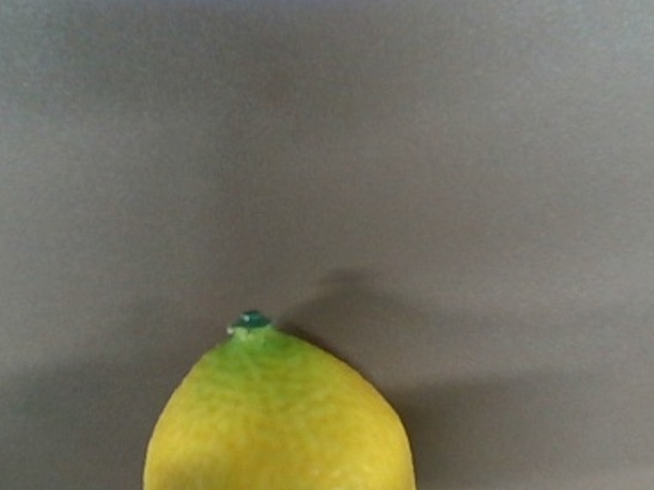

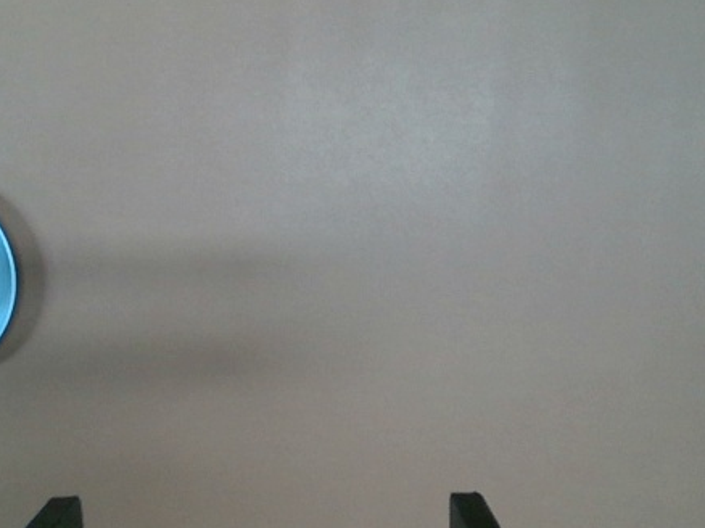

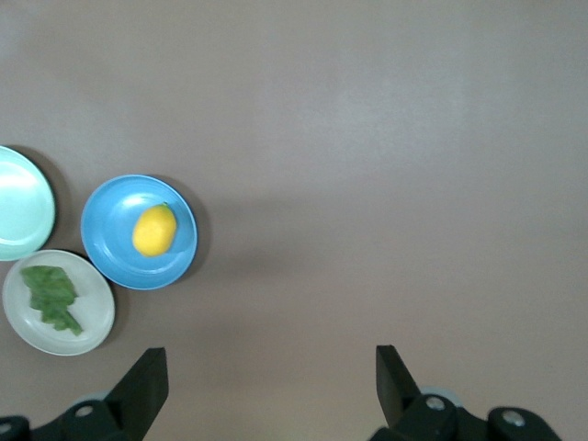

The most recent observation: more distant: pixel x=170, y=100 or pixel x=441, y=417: pixel x=170, y=100
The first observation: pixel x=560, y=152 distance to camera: 14.8 cm
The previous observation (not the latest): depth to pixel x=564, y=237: 62.8 cm
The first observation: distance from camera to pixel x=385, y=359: 17.0 cm
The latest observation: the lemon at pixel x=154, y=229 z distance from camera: 56.0 cm
